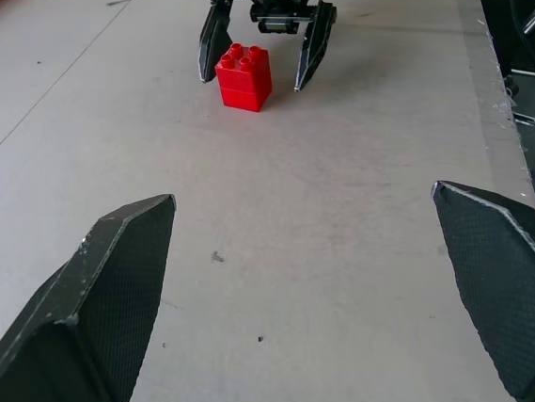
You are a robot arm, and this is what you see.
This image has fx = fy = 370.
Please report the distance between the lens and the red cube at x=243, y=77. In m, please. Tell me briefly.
In camera coordinates, the red cube at x=243, y=77 has a depth of 0.276 metres.
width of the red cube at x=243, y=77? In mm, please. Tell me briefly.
The breadth of the red cube at x=243, y=77 is about 40 millimetres.
